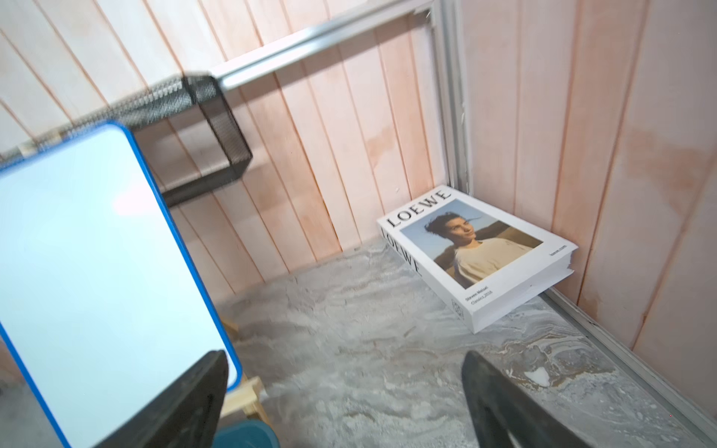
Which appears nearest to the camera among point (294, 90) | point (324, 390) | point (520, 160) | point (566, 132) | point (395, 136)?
point (566, 132)

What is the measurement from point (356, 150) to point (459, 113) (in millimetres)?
197

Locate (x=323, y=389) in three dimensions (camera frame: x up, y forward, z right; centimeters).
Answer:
(-21.8, 34.6, -2.7)

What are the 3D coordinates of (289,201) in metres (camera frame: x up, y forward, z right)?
(0.038, 0.518, -0.112)

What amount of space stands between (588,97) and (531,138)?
0.279 ft

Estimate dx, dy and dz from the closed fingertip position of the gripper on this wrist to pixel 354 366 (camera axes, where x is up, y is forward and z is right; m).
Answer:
(-0.143, 0.262, 0.014)

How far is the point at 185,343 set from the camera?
0.277m

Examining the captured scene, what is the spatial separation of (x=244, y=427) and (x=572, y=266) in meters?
0.453

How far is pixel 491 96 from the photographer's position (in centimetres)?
38.7

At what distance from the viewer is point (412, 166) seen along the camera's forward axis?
523 millimetres

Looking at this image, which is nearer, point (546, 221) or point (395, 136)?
point (546, 221)

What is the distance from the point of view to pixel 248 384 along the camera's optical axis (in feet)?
0.926

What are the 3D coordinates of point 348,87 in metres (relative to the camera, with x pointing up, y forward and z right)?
(0.223, 0.450, 0.008)

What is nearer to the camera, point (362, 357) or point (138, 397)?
point (138, 397)

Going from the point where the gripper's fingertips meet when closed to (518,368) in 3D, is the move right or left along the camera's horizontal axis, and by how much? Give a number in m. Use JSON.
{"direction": "right", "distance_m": 0.202}

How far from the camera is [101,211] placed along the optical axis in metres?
0.265

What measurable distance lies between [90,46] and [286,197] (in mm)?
359

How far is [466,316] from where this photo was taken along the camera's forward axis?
1.088 feet

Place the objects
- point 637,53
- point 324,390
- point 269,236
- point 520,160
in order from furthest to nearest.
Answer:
point 269,236 → point 520,160 → point 324,390 → point 637,53

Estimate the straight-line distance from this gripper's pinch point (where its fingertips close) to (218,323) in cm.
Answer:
23.7

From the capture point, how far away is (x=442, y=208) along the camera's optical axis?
506 millimetres

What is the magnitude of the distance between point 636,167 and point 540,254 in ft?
0.459

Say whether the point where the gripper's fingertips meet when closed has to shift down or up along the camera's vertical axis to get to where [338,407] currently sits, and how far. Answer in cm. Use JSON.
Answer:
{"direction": "down", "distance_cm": 17.2}

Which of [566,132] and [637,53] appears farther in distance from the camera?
[566,132]

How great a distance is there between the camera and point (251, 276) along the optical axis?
57.4 centimetres

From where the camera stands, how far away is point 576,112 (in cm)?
27.6

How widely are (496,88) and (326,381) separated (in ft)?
1.545
